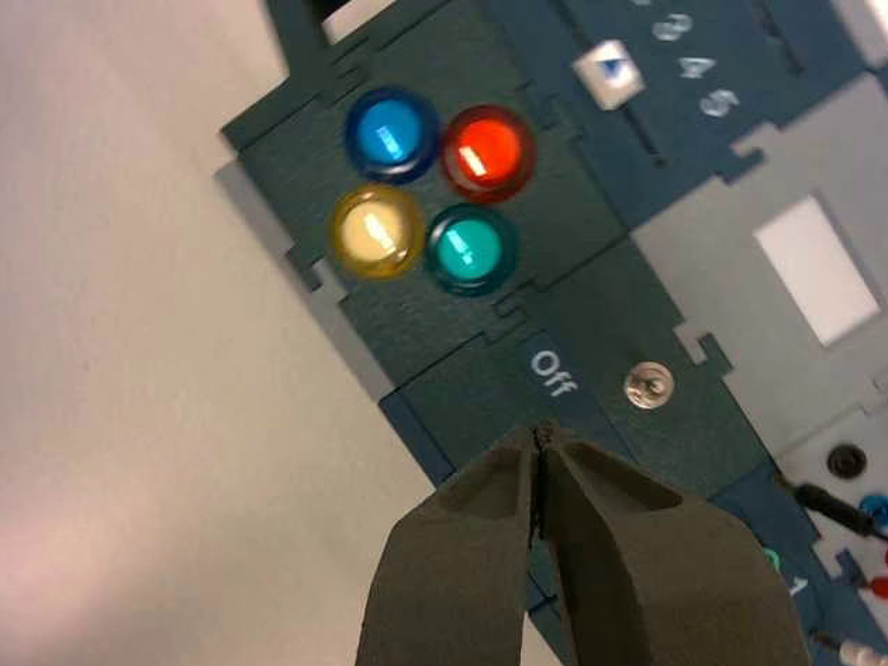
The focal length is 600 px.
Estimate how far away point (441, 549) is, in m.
0.08
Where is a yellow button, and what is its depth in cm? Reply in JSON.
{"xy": [377, 231], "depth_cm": 20.3}
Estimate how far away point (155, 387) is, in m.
0.31
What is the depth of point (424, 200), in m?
0.21
